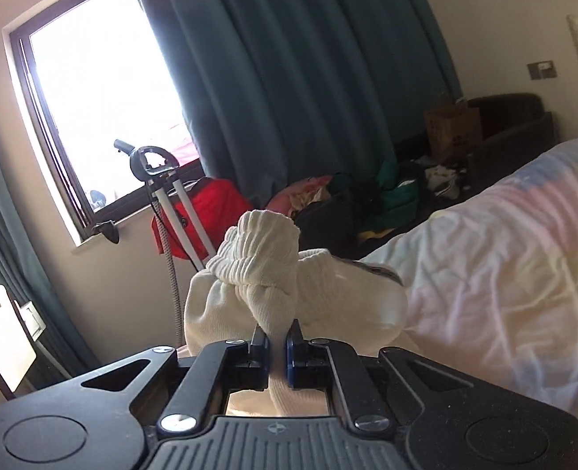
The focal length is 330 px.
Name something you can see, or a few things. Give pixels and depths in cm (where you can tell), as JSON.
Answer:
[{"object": "window", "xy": [106, 94]}, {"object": "teal curtain", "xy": [296, 63], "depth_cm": 141.5}, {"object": "bed", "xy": [495, 276], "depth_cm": 38.4}, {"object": "cream garment", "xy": [270, 285]}]

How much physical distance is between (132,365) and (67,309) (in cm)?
186.9

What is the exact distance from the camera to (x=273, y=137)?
1458 millimetres

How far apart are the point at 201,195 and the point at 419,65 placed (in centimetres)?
138.3

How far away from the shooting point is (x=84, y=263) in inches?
58.03

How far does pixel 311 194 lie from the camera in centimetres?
110.2

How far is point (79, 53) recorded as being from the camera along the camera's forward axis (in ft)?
4.285

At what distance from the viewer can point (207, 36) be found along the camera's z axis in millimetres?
1285

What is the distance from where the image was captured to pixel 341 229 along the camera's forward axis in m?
1.084

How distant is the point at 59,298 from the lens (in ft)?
4.794

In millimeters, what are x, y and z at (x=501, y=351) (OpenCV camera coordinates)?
(222, 118, 276)

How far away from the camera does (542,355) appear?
23.9 centimetres

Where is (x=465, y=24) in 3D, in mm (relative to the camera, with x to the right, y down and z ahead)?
(1001, -1192, 1382)

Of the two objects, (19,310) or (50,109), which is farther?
(50,109)

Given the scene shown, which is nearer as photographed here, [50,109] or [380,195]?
[380,195]

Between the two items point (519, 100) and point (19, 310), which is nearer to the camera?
point (19, 310)

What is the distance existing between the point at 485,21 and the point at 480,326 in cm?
174.4

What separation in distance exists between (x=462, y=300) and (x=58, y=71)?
78.27 inches
